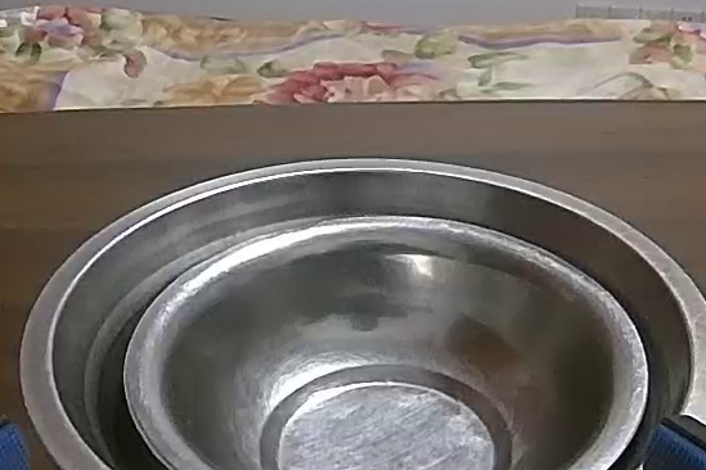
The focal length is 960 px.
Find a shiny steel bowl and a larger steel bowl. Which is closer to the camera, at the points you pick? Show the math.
Shiny steel bowl: at (359, 383), depth: about 27.8 cm
Larger steel bowl: at (73, 348), depth: about 23.8 cm
Depths: 23.8 < 27.8
Closer: larger steel bowl
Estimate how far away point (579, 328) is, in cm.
26.0
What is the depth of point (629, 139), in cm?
51.2
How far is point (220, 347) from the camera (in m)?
0.269
